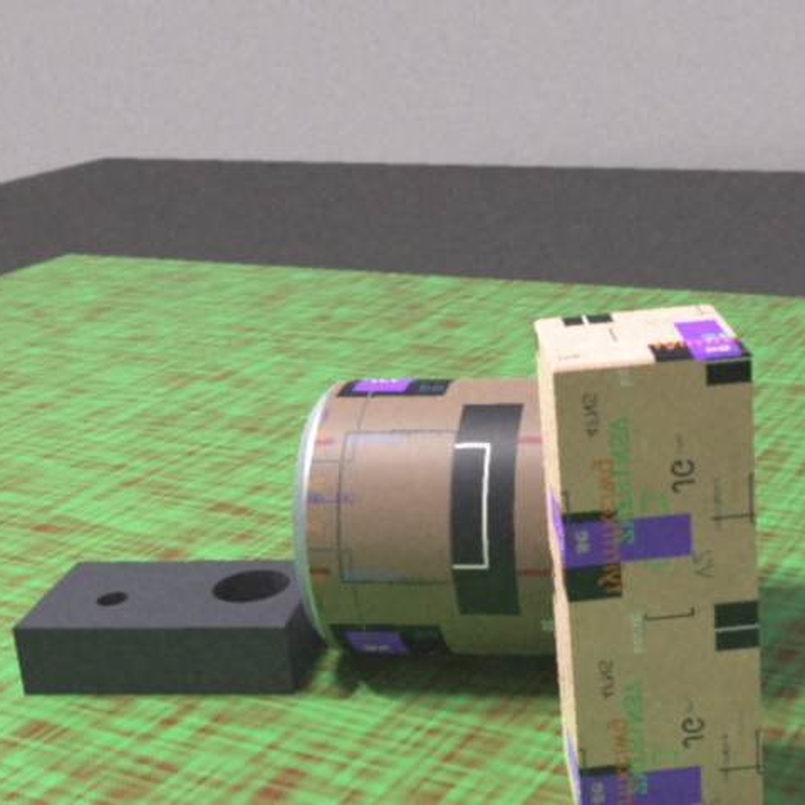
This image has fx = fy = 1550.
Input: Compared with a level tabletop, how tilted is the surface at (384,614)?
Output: Approx. 69 deg
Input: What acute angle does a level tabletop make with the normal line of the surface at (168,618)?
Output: Approx. 89 deg
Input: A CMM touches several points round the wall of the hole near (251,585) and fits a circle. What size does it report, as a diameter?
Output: Approx. 0.8 inches
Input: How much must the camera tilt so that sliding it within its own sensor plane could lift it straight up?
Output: Approx. 17 deg
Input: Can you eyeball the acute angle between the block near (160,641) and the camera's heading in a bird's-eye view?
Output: Approx. 76 deg
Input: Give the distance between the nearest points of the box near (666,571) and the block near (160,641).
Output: Approx. 3.2 inches
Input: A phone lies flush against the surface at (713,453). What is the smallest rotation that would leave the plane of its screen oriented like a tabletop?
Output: Approx. 90 deg
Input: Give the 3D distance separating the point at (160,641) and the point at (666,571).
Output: Approx. 6.2 inches
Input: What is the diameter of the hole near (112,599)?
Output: Approx. 0.3 inches
